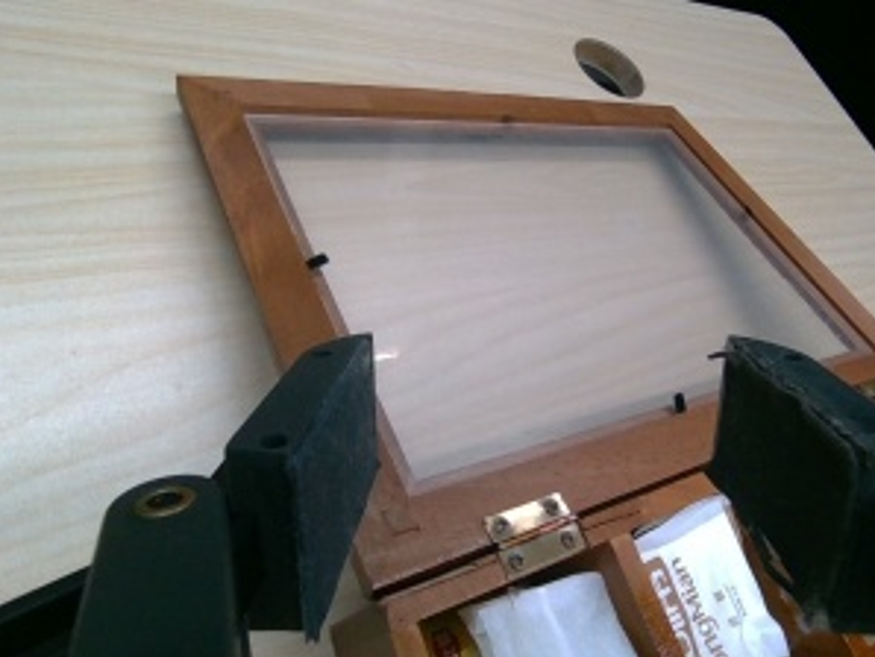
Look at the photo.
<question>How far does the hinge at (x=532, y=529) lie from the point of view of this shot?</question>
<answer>15.7cm</answer>
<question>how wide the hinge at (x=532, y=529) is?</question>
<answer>1.5cm</answer>
